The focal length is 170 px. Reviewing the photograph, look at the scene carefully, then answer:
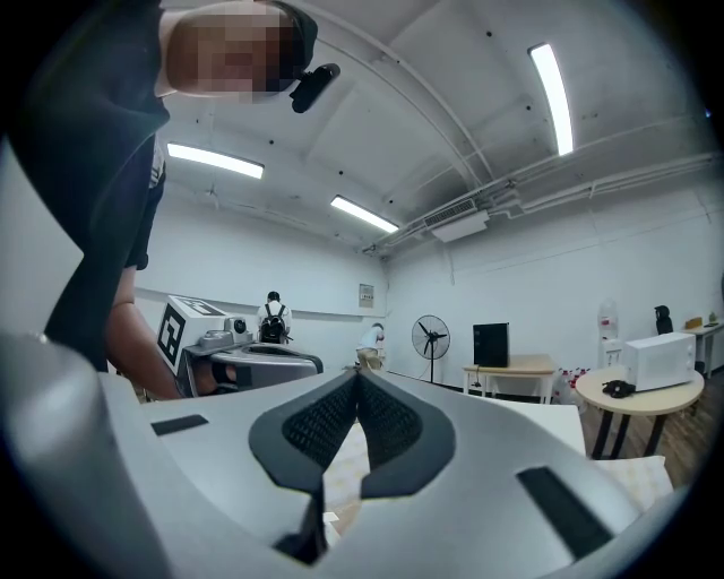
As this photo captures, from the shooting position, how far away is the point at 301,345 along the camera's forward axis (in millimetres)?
3007

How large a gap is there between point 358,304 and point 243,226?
9.263 feet

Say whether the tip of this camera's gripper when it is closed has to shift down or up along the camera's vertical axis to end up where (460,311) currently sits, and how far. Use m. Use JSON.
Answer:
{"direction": "down", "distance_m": 0.401}

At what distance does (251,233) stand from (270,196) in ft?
2.49

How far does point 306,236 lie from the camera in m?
3.35

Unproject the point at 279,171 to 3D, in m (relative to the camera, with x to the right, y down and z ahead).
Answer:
(-1.270, -1.765, 2.160)

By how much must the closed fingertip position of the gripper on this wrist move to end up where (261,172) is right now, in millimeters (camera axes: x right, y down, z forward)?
(-1173, -1387, 1489)

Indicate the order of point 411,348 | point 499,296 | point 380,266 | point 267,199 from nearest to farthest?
point 499,296 → point 267,199 → point 411,348 → point 380,266

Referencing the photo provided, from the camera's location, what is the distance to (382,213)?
10.695 ft

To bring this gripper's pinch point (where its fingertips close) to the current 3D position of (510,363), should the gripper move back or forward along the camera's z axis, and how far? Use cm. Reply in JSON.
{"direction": "forward", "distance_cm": 146.6}

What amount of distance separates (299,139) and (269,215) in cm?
148.8

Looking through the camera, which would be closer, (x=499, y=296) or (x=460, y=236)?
(x=499, y=296)

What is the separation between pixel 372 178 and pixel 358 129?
2.718 ft

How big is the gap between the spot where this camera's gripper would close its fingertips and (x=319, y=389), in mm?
33

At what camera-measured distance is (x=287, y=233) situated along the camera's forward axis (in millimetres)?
3134

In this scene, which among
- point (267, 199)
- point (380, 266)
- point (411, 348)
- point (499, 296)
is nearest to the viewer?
point (499, 296)

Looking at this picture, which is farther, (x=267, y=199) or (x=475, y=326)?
(x=267, y=199)

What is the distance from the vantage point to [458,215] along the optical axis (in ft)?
7.74

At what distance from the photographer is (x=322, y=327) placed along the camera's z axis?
3.31m

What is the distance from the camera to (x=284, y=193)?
2606 millimetres

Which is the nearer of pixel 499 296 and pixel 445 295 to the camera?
pixel 499 296

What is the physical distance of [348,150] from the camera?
195.5cm

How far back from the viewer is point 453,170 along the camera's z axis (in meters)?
2.14

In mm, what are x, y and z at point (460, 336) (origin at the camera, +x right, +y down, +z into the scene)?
(1763, 897, 2777)

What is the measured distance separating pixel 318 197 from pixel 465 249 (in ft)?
9.55

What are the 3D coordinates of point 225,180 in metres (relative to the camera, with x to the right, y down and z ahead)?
(-2.243, -1.739, 2.060)

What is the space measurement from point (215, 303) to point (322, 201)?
2542mm
